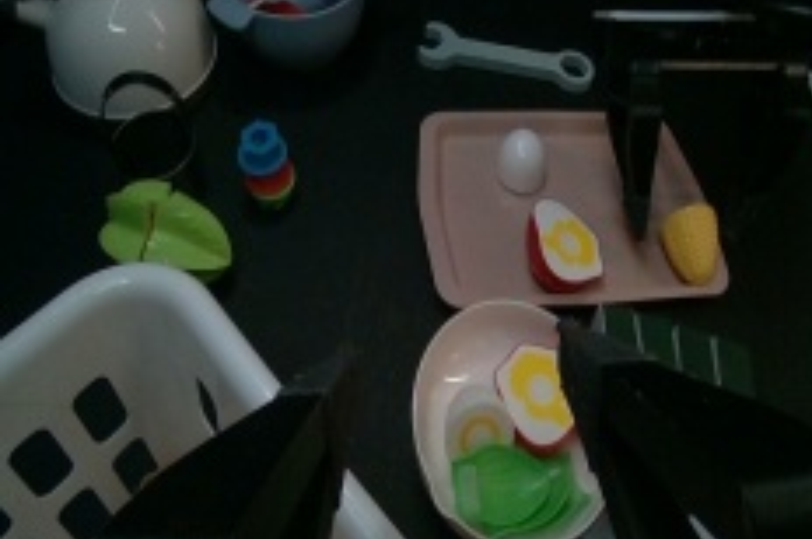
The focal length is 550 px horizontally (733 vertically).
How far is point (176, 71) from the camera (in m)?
0.421
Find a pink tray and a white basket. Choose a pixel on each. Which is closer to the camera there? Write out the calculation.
Pink tray: pixel (474, 229), depth ≈ 40.6 cm
White basket: pixel (127, 369), depth ≈ 23.7 cm
Depths: 23.7 < 40.6
Closer: white basket
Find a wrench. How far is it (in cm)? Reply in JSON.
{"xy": [572, 71], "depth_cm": 50.4}
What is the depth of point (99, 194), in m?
0.390
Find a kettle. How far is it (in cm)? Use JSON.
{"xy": [124, 5], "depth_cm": 39.9}
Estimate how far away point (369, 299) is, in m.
0.370
